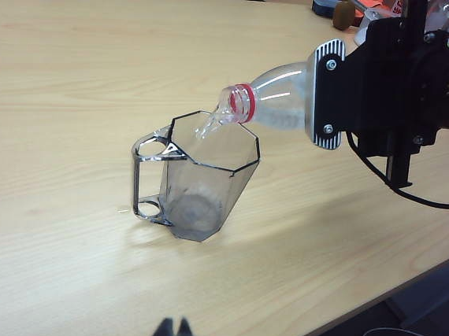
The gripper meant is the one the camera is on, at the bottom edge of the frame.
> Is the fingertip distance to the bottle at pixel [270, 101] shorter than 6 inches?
No
